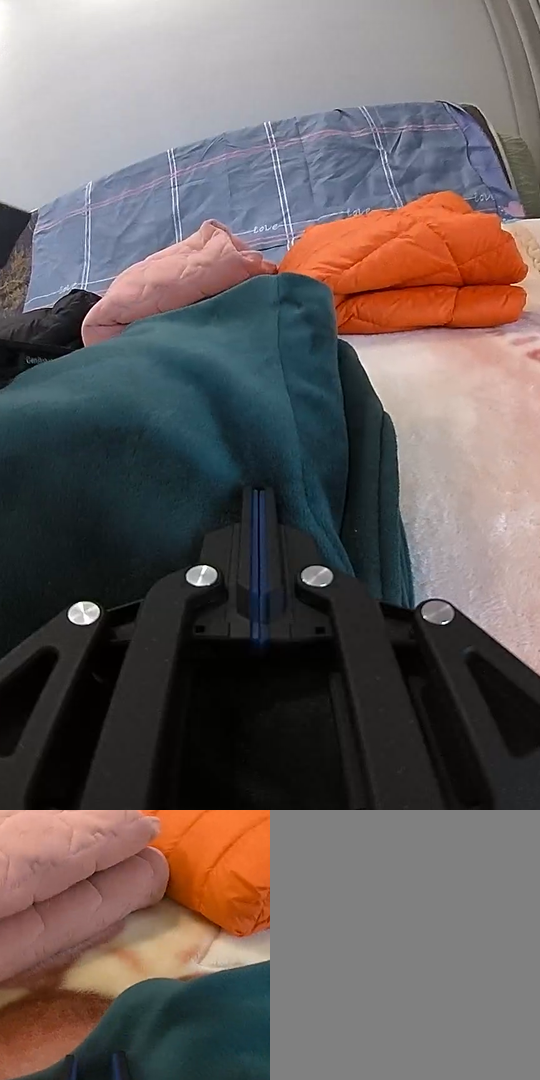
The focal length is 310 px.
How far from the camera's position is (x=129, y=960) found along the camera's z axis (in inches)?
8.60

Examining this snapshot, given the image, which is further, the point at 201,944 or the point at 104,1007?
the point at 201,944

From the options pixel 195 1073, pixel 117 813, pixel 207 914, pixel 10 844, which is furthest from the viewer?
pixel 207 914

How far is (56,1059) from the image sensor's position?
0.16 metres

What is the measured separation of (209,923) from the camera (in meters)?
0.25

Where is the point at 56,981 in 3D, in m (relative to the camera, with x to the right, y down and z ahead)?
(-0.054, 0.024, 0.201)

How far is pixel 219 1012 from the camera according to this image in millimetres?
129

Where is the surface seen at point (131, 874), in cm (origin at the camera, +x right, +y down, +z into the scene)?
(-0.2, -5.6, 23.8)

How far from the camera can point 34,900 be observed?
0.19m

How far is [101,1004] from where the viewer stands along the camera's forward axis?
0.19 meters

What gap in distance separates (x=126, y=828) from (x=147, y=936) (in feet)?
0.28

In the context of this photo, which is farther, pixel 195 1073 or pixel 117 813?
pixel 117 813

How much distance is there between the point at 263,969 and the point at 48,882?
139 millimetres

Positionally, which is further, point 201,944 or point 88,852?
point 201,944

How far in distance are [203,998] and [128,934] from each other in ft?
0.38

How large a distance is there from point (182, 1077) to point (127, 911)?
0.513ft

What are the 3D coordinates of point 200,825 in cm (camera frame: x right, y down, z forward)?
(6.3, -11.2, 26.6)

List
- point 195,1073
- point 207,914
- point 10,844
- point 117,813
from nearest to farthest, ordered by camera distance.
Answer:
point 195,1073 → point 10,844 → point 117,813 → point 207,914

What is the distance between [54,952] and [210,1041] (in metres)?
0.13

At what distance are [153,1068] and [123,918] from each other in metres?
0.15

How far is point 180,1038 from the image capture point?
122mm

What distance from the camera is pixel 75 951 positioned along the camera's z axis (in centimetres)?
22.1

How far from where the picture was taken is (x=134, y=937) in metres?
0.24
